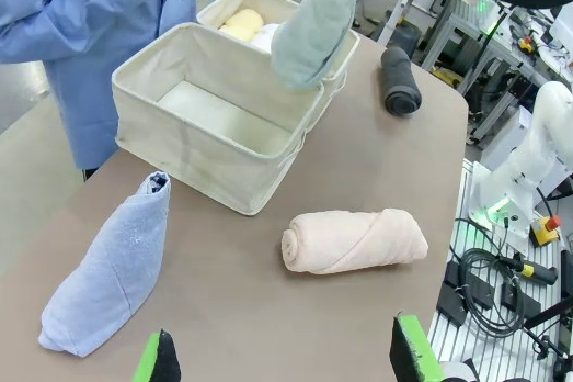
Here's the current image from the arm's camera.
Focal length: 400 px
Any idea how wide the pale pink towel is?
3 in.
